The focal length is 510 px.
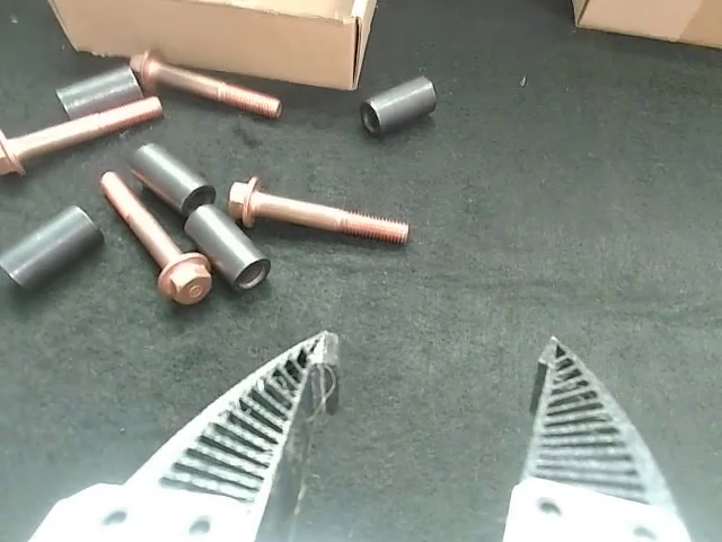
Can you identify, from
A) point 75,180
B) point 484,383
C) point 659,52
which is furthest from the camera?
point 659,52

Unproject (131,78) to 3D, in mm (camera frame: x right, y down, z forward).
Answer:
(-115, -92, 243)

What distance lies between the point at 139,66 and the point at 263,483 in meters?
0.230

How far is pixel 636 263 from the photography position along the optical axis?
221 millimetres

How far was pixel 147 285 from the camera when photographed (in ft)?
0.657

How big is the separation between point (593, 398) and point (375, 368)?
96mm

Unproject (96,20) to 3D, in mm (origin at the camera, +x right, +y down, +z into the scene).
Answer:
(-138, -125, 254)

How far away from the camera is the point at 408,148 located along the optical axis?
249 millimetres

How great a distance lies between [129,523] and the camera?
2.87 inches

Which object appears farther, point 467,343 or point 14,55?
point 14,55

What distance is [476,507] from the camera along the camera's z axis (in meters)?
0.166

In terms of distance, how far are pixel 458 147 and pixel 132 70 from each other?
0.163 metres

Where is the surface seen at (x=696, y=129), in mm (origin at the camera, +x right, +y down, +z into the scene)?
(171, -75, 269)

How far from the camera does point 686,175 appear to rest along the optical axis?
25.1 centimetres

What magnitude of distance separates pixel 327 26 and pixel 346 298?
0.127 metres

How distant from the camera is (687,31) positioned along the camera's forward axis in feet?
0.982

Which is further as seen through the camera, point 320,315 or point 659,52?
point 659,52

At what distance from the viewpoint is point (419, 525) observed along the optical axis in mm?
162

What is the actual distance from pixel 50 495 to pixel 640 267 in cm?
23.7

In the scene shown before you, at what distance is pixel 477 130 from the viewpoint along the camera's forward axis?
0.258m

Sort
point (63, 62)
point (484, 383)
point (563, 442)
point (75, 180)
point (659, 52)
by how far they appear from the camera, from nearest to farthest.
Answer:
point (563, 442) → point (484, 383) → point (75, 180) → point (63, 62) → point (659, 52)

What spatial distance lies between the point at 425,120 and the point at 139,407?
184 millimetres

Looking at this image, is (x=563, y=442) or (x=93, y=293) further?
(x=93, y=293)
